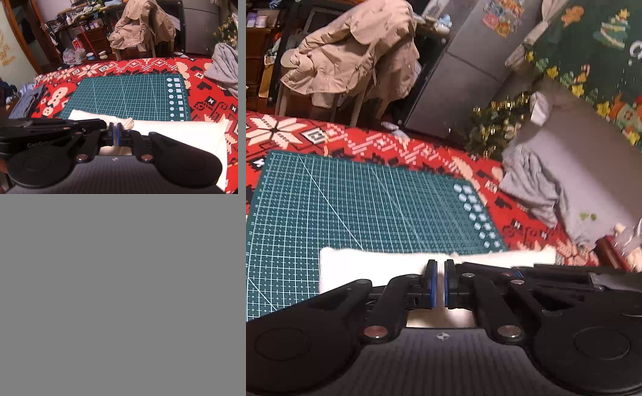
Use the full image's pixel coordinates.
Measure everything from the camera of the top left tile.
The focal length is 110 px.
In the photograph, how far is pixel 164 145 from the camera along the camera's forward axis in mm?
65

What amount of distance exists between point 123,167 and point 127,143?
0.04 metres

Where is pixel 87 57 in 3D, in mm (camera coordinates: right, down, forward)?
(-492, -724, 1868)

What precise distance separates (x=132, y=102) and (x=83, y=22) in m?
1.74

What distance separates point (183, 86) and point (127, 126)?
16.0cm

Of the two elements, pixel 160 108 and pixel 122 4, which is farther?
pixel 122 4

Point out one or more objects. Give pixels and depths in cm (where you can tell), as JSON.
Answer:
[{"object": "white garment", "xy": [178, 131], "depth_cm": 14.0}, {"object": "beige coat", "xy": [141, 25], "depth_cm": 65.6}, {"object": "red patterned cover", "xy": [208, 101], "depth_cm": 16.8}, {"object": "grey garment", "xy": [223, 70]}, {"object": "green cutting mat", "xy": [134, 95], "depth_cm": 24.3}]

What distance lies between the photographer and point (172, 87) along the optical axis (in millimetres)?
225

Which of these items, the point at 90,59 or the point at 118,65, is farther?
the point at 90,59

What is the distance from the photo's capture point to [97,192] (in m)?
0.03

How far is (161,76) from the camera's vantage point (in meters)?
0.26

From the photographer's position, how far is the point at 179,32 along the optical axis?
1043 millimetres

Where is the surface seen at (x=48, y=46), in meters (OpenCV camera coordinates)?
(-1.598, -1.261, 2.116)

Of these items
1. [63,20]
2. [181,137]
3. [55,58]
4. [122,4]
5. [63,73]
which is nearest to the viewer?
[181,137]

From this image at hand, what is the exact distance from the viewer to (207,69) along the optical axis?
0.744ft

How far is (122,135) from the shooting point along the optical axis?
9.8 centimetres

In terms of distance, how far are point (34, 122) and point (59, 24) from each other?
7.379ft

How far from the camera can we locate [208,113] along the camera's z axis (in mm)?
153
